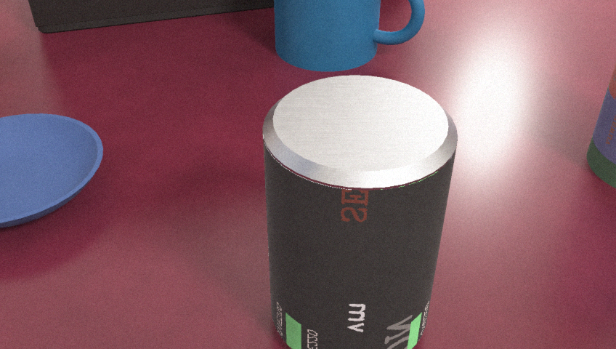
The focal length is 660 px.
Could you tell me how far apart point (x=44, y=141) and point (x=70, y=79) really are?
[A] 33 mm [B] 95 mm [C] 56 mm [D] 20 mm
B
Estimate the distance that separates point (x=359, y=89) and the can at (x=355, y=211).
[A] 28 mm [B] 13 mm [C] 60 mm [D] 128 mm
C
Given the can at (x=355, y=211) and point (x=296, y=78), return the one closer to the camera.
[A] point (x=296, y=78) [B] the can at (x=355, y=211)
B
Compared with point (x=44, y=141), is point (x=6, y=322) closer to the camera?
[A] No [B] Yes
B
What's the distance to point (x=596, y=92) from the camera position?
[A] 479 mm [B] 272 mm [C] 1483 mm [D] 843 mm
A
